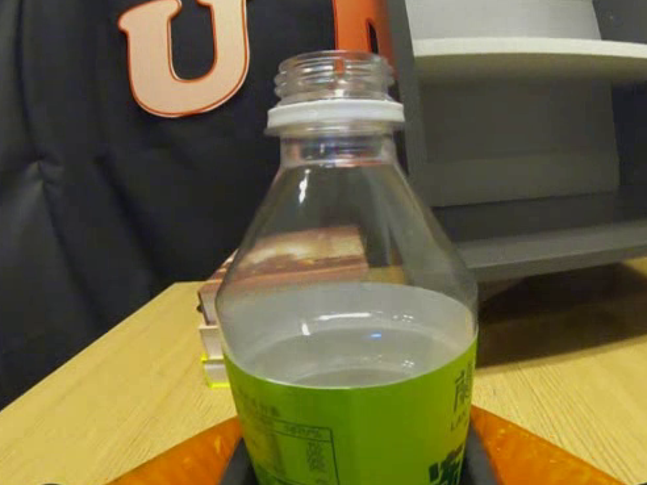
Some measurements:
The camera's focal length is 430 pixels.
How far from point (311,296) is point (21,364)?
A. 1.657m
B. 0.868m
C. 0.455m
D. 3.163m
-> B.
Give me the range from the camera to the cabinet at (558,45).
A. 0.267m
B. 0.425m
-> A.
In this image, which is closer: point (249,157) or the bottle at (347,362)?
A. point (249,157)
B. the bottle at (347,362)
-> B.
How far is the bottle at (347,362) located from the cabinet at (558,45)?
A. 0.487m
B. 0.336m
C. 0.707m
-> B.
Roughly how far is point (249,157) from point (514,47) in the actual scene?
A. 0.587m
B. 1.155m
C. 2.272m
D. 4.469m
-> A.
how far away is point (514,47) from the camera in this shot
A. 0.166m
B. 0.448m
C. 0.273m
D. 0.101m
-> C.
